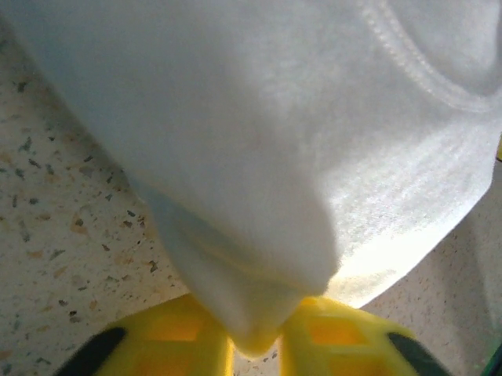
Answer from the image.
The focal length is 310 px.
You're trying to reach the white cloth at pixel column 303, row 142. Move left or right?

Right.

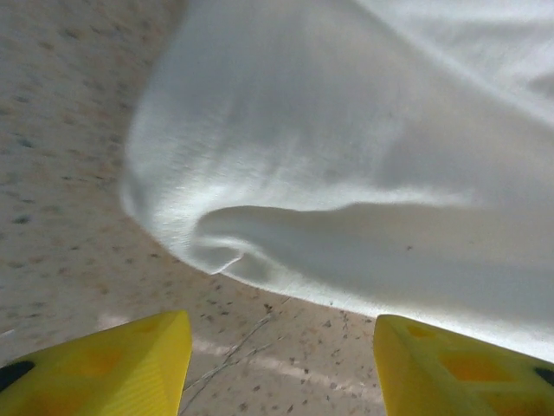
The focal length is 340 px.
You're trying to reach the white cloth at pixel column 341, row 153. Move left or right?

Right.

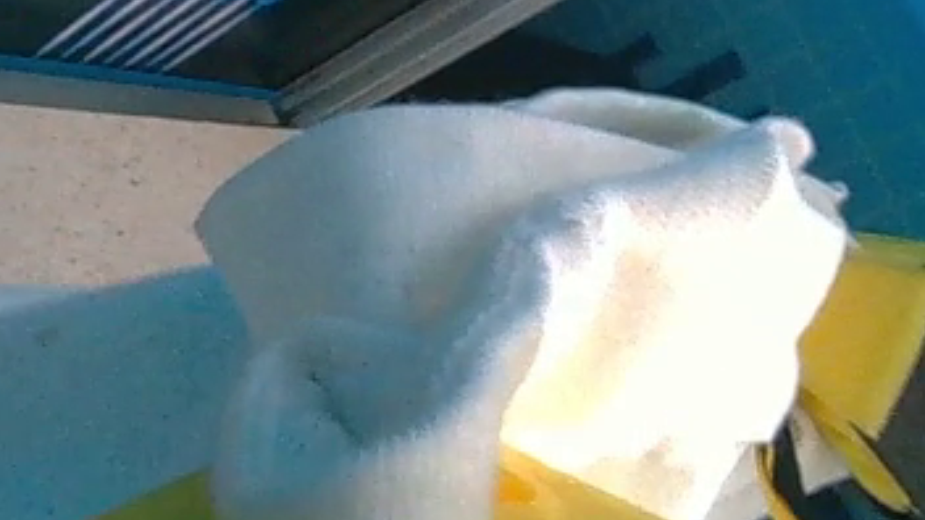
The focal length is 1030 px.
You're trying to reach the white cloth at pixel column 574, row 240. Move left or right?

Right.

